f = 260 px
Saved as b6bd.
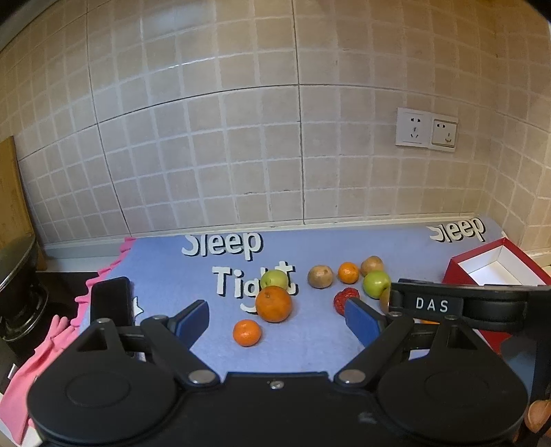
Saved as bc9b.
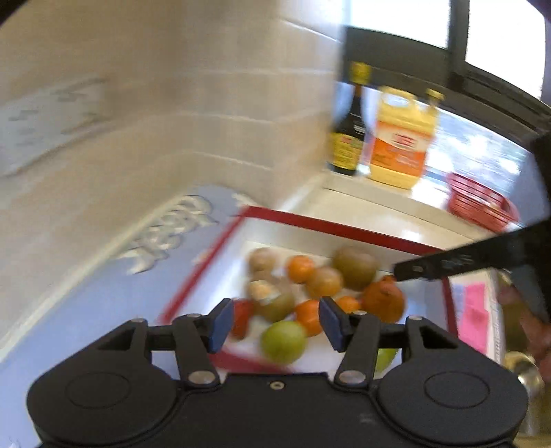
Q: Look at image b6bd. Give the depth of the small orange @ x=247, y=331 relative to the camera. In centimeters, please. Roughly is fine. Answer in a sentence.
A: The distance between the camera and the small orange @ x=247, y=331 comes out to 35 centimeters.
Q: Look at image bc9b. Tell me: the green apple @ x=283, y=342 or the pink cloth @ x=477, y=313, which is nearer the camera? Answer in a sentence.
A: Out of the green apple @ x=283, y=342 and the pink cloth @ x=477, y=313, closest to the camera is the green apple.
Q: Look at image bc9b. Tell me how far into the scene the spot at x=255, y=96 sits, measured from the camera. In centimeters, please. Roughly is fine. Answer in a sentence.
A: The estimated depth of the spot at x=255, y=96 from the camera is 32 centimeters.
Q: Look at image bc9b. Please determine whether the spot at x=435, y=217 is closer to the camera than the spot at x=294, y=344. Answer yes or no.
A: No
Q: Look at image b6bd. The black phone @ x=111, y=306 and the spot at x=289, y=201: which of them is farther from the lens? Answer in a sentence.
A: Given the black phone @ x=111, y=306 and the spot at x=289, y=201, the farther one from the lens is the spot at x=289, y=201.
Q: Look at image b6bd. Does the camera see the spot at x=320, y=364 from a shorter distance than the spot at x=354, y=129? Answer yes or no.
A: Yes
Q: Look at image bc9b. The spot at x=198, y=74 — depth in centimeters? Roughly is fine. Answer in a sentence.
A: The distance between the camera and the spot at x=198, y=74 comes out to 34 centimeters.
